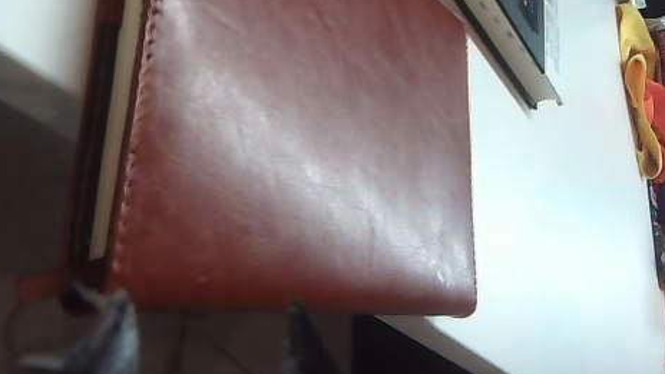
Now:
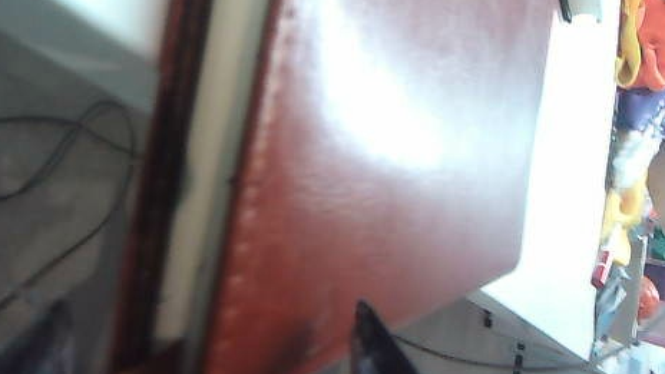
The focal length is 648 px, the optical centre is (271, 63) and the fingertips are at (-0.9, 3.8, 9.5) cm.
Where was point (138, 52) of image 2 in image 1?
[66, 90]
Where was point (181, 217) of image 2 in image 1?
[100, 188]
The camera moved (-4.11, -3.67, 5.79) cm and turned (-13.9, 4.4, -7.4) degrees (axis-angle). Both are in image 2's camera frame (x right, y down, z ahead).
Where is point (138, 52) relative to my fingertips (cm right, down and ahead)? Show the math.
Same point in image 1: (66, 90)
Lens distortion: small
Without the rotation = (66, 90) rotated by (13.9, -4.4, 7.4) degrees = (12, -102)
Parallax in y = -102 - 52 = -154 px
Pixels from centre = -102 - 63 = -165 px
Depth = (focal length * move down - pixels from centre * move ahead) / parallax = (648 * (-3.67) - (-165) * 5.79) / (-154) = (-2378.16 - (-955.35)) / (-154) = -1422.81 / (-154) = 9.2 cm
Right of the camera = (x - centre x) * depth / focal length = (138 - 271) * 9.2 / 648 = -1.9 cm
Down from the camera = (y - centre y) * depth / focal length = (52 - 63) * 9.2 / 648 = -0.2 cm
Offset = (right, down, depth) - fingertips = (-1.9, -0.2, 9.2) - (-0.9, 3.8, 9.5) = (-1.0, -4.0, -0.3) cm
Between the fingers? no
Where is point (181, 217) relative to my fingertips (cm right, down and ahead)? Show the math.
Same point in image 1: (100, 188)
Lens distortion: small
Without the rotation = (100, 188) rotated by (13.9, -4.4, 7.4) degrees = (43, 4)
Parallax in y = 4 - 217 = -213 px
Pixels from centre = 4 - 63 = -59 px
Depth = (focal length * move down - pixels from centre * move ahead) / parallax = (648 * (-3.67) - (-59) * 5.79) / (-213) = (-2378.16 - (-341.61)) / (-213) = -2036.55 / (-213) = 9.6 cm
Right of the camera = (x - centre x) * depth / focal length = (181 - 271) * 9.6 / 648 = -1.3 cm
Down from the camera = (y - centre y) * depth / focal length = (217 - 63) * 9.6 / 648 = 2.3 cm
Offset = (right, down, depth) - fingertips = (-1.3, 2.3, 9.6) - (-0.9, 3.8, 9.5) = (-0.4, -1.5, 0.1) cm
Between the fingers? maybe
